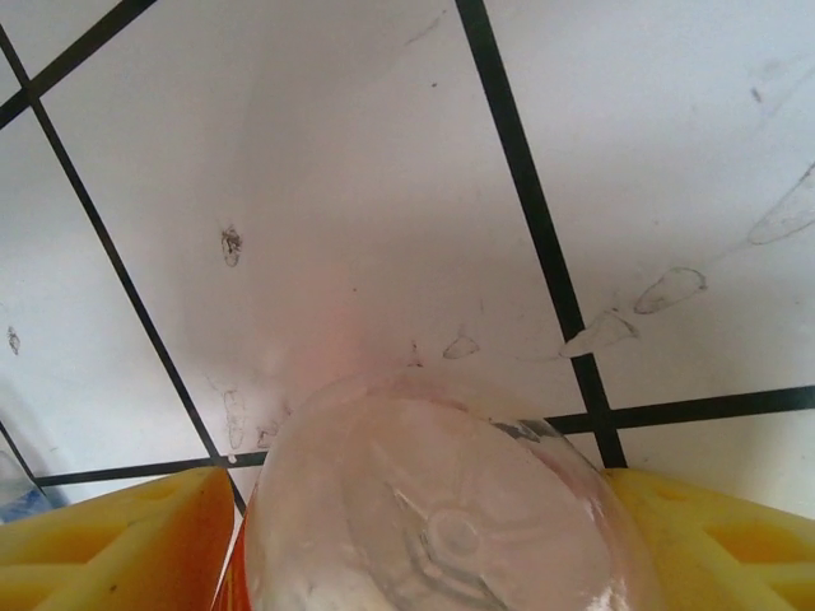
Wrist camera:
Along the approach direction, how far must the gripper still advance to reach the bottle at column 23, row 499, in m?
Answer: approx. 0.059 m
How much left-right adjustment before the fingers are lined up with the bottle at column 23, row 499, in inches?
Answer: left: 5.4 in
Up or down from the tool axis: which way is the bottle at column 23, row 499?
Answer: down
